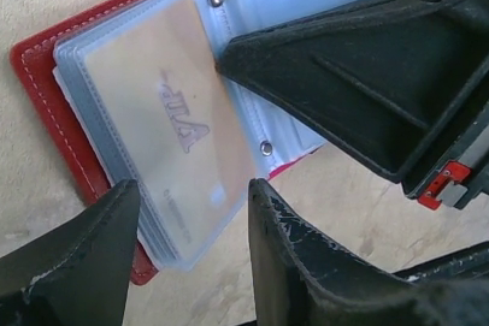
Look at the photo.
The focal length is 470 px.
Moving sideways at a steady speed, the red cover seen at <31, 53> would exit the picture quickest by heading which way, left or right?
Left.

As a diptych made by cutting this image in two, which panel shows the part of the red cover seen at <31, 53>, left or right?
Left.

